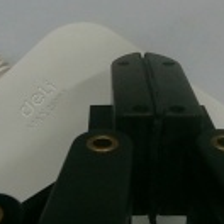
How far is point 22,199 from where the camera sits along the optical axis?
10.3cm

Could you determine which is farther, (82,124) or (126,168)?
(82,124)

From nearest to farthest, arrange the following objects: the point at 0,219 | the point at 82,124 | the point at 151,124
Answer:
the point at 0,219
the point at 151,124
the point at 82,124

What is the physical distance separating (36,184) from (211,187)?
0.054m

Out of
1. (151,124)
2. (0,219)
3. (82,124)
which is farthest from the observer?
(82,124)

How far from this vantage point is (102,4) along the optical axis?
16.7cm

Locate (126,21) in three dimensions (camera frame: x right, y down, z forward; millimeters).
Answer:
(7, -40, 163)

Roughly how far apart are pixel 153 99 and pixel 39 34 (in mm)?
91

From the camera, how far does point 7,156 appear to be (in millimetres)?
108

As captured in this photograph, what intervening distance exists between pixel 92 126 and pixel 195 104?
0.026 m

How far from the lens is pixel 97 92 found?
116 millimetres

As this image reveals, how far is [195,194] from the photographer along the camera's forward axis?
79 millimetres

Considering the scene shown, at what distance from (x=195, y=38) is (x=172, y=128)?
88mm

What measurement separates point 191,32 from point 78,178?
11.2 centimetres

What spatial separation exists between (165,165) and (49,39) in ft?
0.205

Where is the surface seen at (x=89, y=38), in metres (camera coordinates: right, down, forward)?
(-0.008, -0.025, 0.124)

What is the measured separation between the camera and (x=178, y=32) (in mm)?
160

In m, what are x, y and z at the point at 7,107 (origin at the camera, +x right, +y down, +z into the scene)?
(-0.032, -0.001, 0.114)

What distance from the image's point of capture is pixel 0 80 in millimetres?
118

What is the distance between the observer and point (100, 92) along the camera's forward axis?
0.116 m

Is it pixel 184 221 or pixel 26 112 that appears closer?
pixel 184 221

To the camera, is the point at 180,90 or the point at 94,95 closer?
the point at 180,90

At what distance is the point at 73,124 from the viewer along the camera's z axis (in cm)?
11.2
